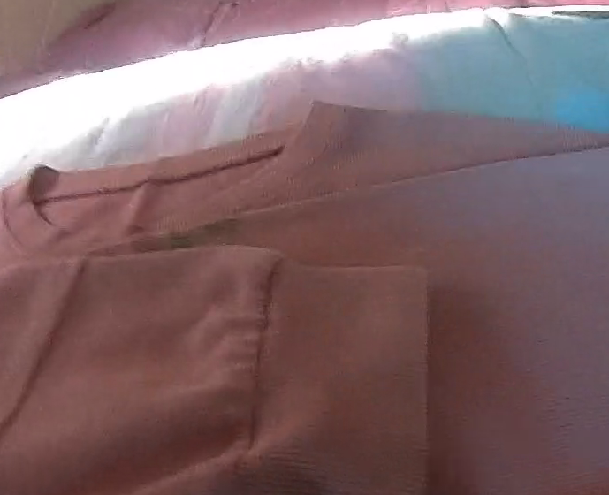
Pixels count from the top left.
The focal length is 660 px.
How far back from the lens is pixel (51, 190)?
37.4 centimetres
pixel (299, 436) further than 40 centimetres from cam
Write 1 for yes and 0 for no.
0
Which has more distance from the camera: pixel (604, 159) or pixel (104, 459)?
Pixel (604, 159)
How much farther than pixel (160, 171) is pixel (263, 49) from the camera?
13.1 centimetres
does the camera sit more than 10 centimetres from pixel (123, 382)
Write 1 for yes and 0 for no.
1
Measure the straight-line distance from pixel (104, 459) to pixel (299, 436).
7.1 centimetres
